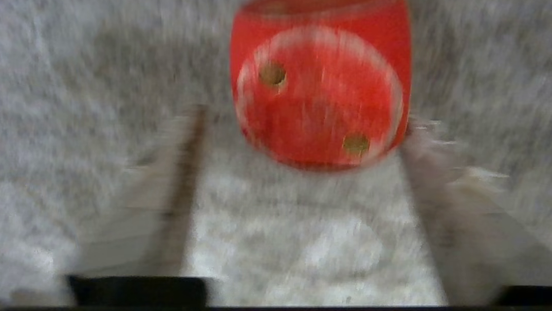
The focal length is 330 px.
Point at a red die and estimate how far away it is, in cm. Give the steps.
Position in the image: (320, 41)
Edges: (231, 74), (410, 74)
Apparent span = 410 − 231 = 179 px
True span ≈ 4.6 cm
Distance from the camera = focal length × true span ÷ apparent span = 330 × 4.6 ÷ 179 = 8.5 cm
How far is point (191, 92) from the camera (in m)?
0.152
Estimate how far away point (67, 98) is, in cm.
16.7
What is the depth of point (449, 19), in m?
0.117
